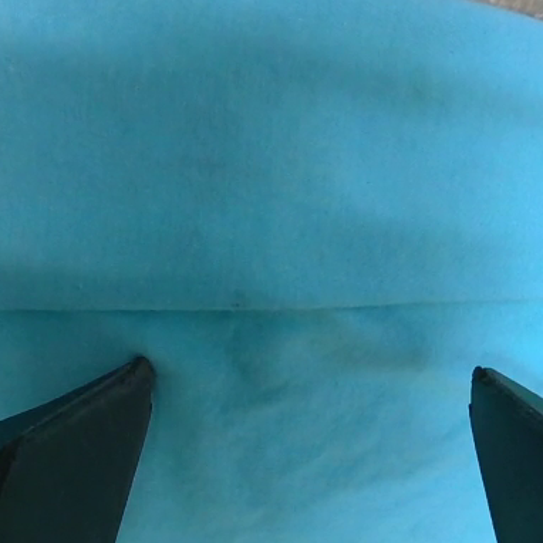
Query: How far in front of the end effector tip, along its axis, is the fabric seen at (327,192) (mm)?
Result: ~45 mm.
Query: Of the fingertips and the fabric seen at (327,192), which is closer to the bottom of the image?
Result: The fingertips.
